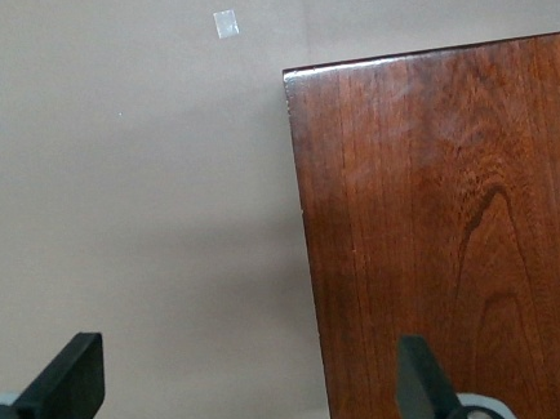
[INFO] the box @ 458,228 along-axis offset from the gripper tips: 0.236 m
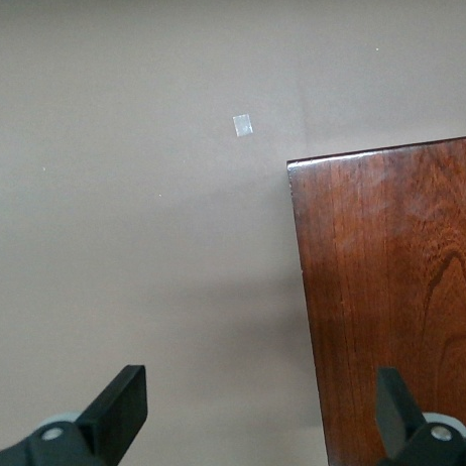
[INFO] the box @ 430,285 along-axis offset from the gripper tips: 0.237 m
